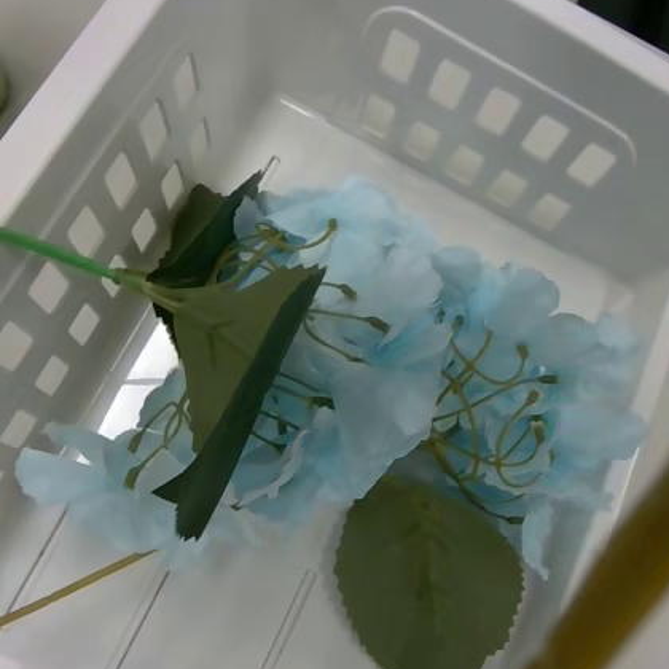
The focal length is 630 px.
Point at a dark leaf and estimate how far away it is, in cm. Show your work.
Position in the image: (426, 585)
Endpoints: (350, 509), (493, 652)
Span in the image = √((493 - 350)² + (652 - 509)²) = 202 px
Real span ≈ 9.1 cm
Distance from the camera = focal length · real span / span in the image = 630 · 9.1 / 202 = 28.4 cm
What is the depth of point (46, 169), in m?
0.197
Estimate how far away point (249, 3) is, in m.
0.271
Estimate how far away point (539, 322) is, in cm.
25.6
